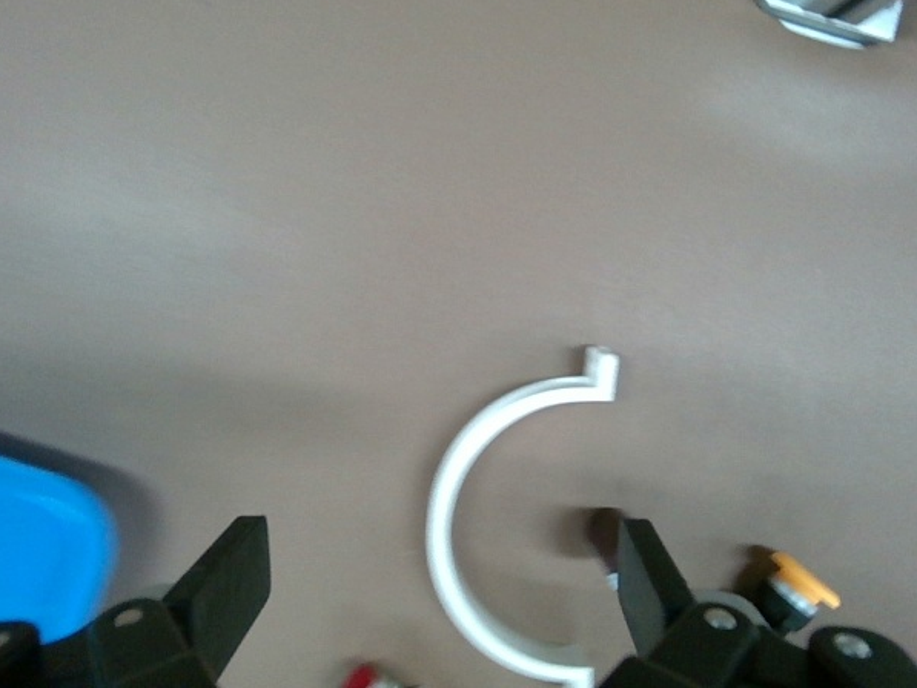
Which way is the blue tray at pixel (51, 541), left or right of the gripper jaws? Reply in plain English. Left, that's it.
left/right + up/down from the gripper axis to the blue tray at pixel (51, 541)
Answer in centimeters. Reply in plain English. You'd move 21.8 cm to the left and 6.5 cm down.
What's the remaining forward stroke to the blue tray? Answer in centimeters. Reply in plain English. Something like 14.4 cm.
